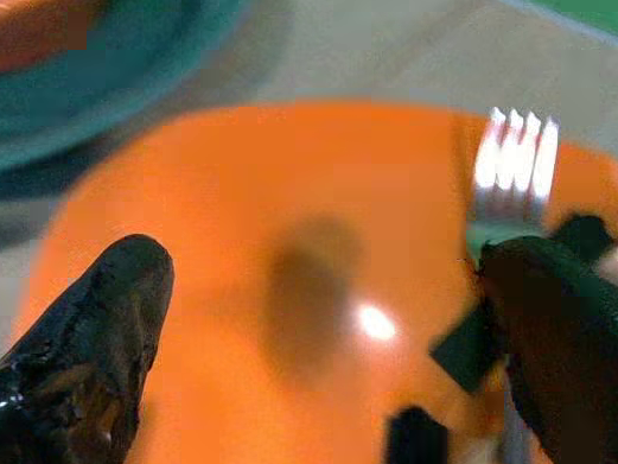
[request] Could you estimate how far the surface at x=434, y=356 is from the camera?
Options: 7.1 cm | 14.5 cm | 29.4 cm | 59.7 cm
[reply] 14.5 cm
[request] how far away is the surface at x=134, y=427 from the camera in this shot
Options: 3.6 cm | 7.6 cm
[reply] 7.6 cm
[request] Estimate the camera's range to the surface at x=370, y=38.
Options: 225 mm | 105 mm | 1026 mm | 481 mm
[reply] 225 mm
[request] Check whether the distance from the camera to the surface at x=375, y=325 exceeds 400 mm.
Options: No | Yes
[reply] No
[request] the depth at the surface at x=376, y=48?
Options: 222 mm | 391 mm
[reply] 222 mm
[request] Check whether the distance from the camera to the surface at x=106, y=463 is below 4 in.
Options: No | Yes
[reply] Yes
